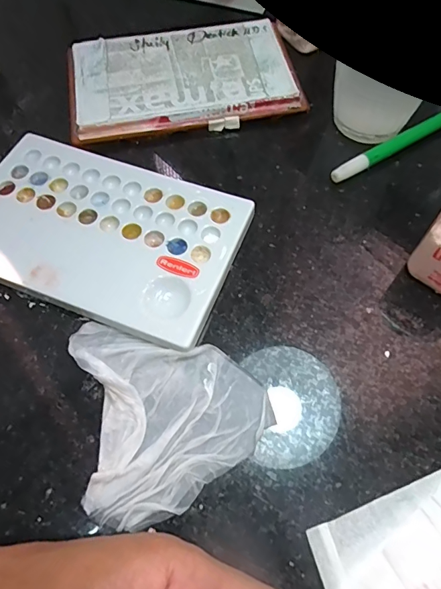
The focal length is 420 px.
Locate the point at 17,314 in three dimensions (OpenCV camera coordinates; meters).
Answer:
(-0.105, 0.010, 0.218)

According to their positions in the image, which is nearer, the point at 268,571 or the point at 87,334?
the point at 268,571

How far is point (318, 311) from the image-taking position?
0.217m

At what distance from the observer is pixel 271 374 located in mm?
202

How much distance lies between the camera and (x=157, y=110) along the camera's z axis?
0.869 ft

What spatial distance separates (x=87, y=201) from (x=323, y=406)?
16.7cm

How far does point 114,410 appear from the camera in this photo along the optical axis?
7.60 inches

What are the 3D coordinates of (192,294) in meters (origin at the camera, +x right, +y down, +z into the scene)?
(-0.014, 0.000, 0.210)

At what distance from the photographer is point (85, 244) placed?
0.743ft

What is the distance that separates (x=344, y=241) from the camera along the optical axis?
23.5cm

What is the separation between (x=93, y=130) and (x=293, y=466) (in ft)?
0.732

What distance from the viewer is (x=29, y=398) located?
0.652 feet

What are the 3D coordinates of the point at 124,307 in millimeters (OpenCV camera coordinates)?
(-47, 6, 207)

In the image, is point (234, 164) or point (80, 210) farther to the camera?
point (234, 164)

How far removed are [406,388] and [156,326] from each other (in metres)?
0.121

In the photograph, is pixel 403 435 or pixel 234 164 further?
pixel 234 164

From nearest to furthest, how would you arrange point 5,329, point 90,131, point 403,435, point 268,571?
point 268,571
point 403,435
point 5,329
point 90,131

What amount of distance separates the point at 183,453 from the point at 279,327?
0.248ft

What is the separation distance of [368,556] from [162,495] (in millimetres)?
85

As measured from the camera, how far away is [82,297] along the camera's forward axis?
210mm

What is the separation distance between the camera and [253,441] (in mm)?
187

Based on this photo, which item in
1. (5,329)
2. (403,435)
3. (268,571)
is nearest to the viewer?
(268,571)

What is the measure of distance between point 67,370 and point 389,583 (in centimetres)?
16.2
